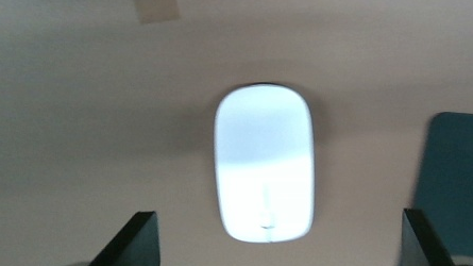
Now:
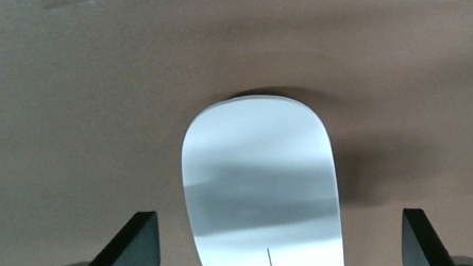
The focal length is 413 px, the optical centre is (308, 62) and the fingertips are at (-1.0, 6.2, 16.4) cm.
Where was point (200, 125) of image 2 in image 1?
[229, 101]
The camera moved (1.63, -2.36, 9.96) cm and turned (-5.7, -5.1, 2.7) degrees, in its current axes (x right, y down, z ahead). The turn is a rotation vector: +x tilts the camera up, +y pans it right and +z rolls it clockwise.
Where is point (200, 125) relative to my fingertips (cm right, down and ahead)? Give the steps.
Match in image 1: (229, 101)
Lens distortion: small
With the camera's turn undone = (229, 101) rotated by (5.7, 5.1, -2.7) degrees = (268, 62)
Parallax in x = 268 - 200 = 68 px
Pixels from centre = 268 - 308 = -40 px
Depth = (focal length * move right - pixels from centre * move ahead) / parallax = (413 * 1.63 - (-40) * 9.96) / 68 = (673.19 - (-398.4)) / 68 = 1071.59 / 68 = 15.8 cm
Right of the camera = (x - centre x) * depth / focal length = (200 - 308) * 15.8 / 413 = -4.1 cm
Down from the camera = (y - centre y) * depth / focal length = (125 - 62) * 15.8 / 413 = 2.4 cm
From the fingertips = (right, down, depth) - fingertips = (-4.1, 2.4, 15.8) - (-1.0, 6.2, 16.4) = (-3.1, -3.8, -0.6) cm
Between the fingers? no
